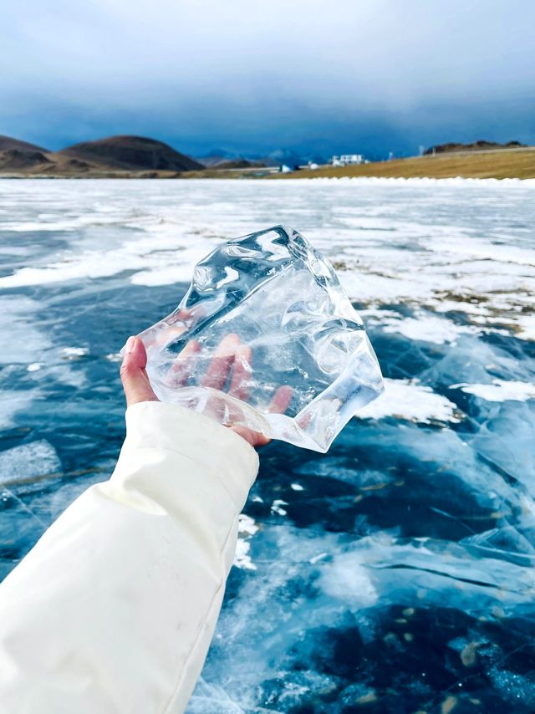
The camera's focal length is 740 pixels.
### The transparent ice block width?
About 175 mm across.

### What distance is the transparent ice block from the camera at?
The camera is 604 mm from the transparent ice block.

